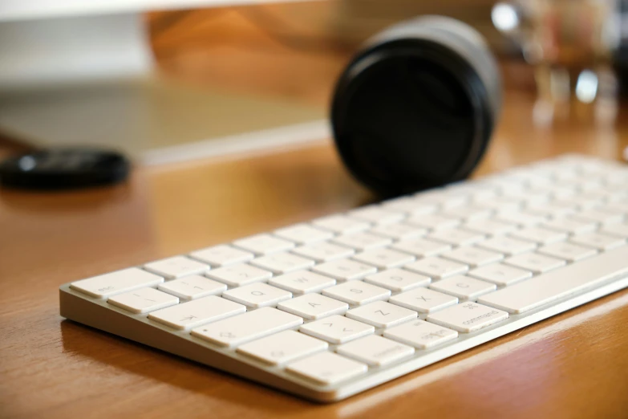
How long is the key cap at (247, 327), measured along its longest visible side, in centimetres?
3.0 centimeters
Give your best guess for how wide the black camera lens at (416, 106) is. (Unit: centimetres)
7.4 centimeters
the depth at the black camera lens at (416, 106), in centimetres?
49.6 centimeters
Camera-to-key cap at (247, 327) range, in centimetres?
33.8 centimeters
